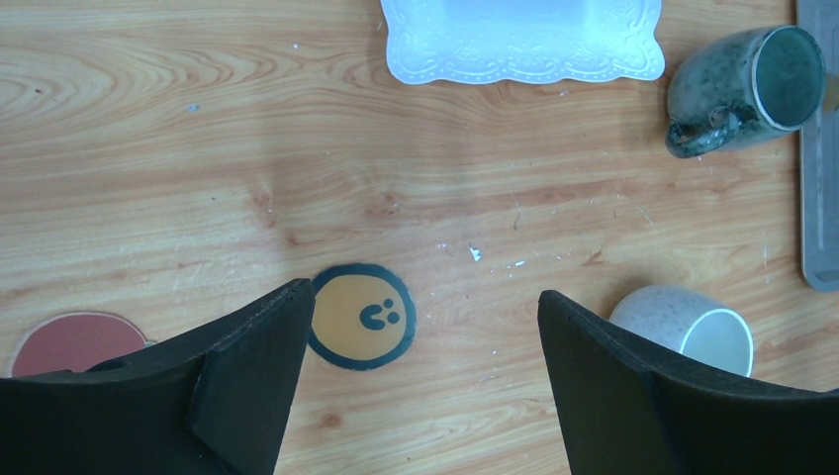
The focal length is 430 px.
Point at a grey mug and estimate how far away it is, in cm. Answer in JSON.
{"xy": [747, 86], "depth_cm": 31.8}
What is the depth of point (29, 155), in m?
0.265
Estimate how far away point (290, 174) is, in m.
0.310
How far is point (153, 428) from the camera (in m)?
0.063
